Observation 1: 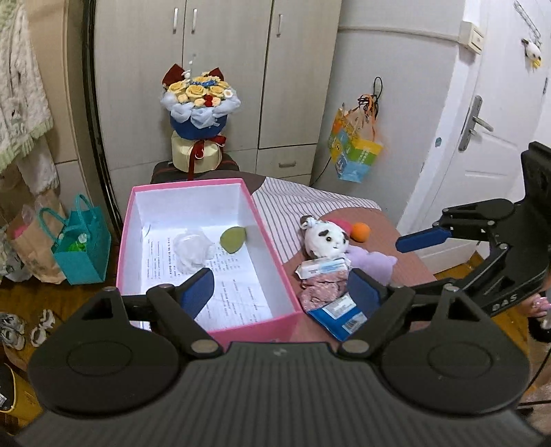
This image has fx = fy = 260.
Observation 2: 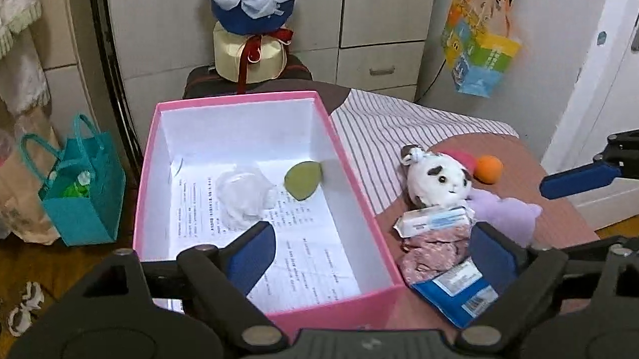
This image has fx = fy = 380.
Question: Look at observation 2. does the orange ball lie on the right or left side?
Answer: Right.

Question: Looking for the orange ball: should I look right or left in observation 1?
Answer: Right.

